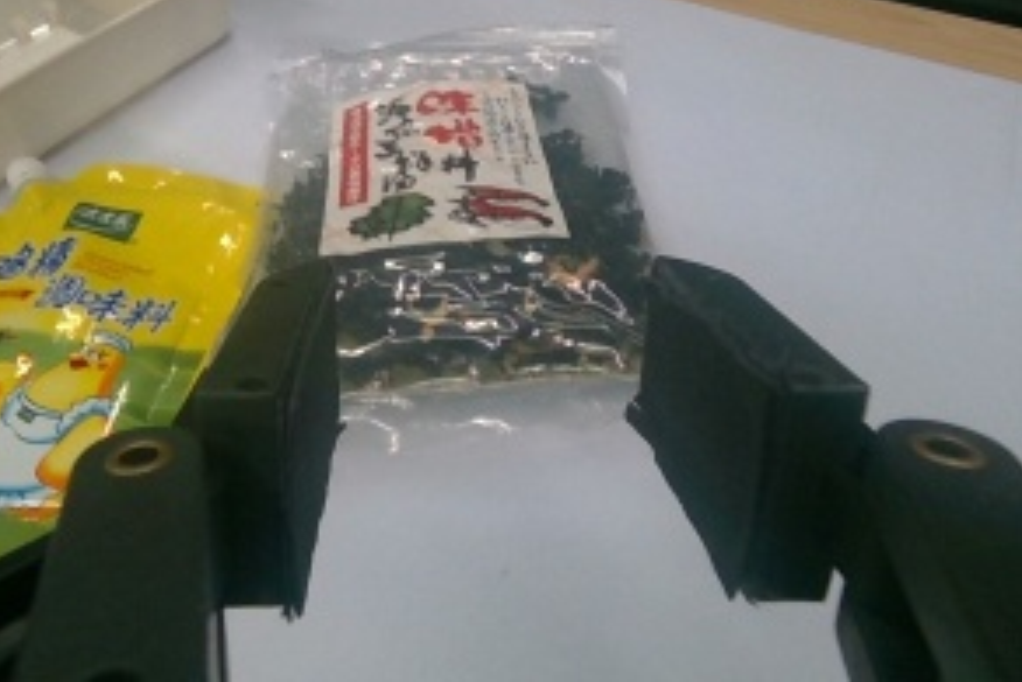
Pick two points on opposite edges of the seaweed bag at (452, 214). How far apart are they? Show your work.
Actual span ≈ 15.8 cm
Opposite edges: (271, 236), (636, 193)
Span in pixels = √((636 − 271)² + (236 − 193)²) = 368 px
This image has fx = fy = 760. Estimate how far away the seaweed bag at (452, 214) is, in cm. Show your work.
Distance from the camera = focal length × actual span ÷ span in pixels = 760 × 15.8 ÷ 368 = 32.6 cm
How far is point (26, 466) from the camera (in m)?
0.26
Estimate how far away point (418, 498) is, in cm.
26.3
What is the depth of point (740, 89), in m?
0.40
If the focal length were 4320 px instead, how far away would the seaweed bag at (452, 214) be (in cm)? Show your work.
Distance from the camera = focal length × actual span ÷ span in pixels = 4320 × 15.8 ÷ 368 = 185.5 cm
